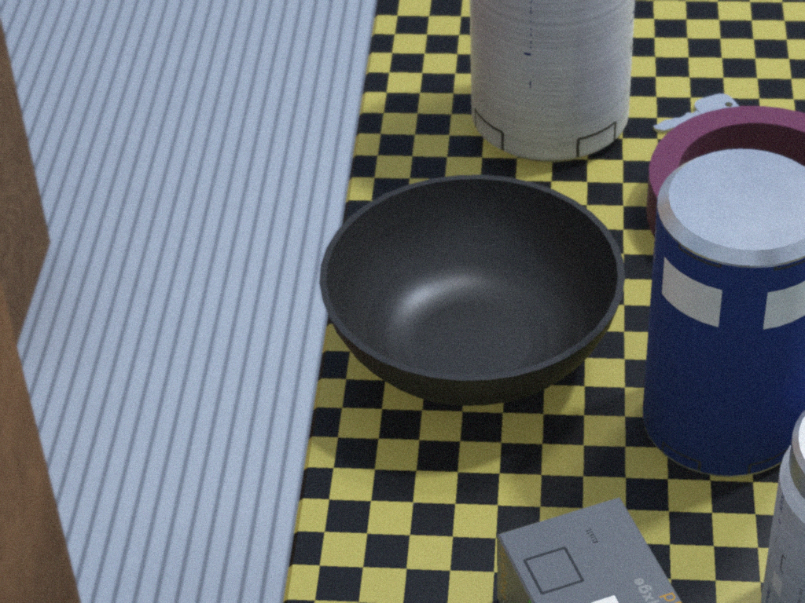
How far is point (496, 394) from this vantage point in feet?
2.47

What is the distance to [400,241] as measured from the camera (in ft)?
2.74

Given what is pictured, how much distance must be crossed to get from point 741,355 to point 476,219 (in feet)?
0.57

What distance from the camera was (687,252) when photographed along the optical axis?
2.252 ft

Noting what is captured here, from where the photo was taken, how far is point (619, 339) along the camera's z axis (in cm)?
82.0

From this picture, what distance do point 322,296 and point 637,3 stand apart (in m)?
0.32

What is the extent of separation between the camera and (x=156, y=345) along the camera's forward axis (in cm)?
214.9

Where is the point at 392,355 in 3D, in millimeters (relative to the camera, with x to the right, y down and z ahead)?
(-4, 23, 809)

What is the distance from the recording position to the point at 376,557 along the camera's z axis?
0.74 metres

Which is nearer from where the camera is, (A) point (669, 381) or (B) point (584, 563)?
(B) point (584, 563)

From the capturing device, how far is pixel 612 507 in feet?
2.30

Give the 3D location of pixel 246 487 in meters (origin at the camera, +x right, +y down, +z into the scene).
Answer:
(-0.164, 0.196, 1.988)

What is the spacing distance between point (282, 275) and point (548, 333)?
4.673 ft

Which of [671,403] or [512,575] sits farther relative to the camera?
[671,403]

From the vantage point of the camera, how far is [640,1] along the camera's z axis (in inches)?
39.58

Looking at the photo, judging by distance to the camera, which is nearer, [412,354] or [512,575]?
[512,575]

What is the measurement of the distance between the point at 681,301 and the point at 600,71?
0.658 feet
